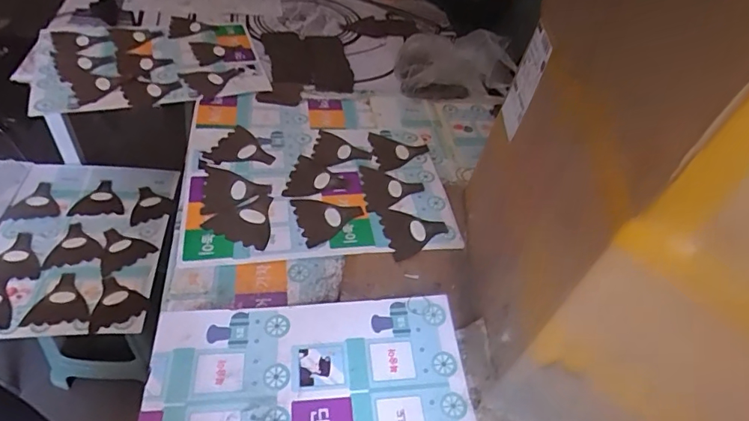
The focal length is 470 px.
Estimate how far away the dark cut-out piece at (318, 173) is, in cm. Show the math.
Edges: (286, 184), (347, 184)
Actual size ≈ 12.4 cm
Size in the image = 347 − 286 = 61 px
Distance from the camera = focal length × actual size / size in the image = 470 × 12.4 / 61 = 95.5 cm
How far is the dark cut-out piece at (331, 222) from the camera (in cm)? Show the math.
Edges: (293, 212), (364, 212)
Actual size ≈ 13.3 cm
Size in the image = 364 − 293 = 71 px
Distance from the camera = focal length × actual size / size in the image = 470 × 13.3 / 71 = 88.0 cm
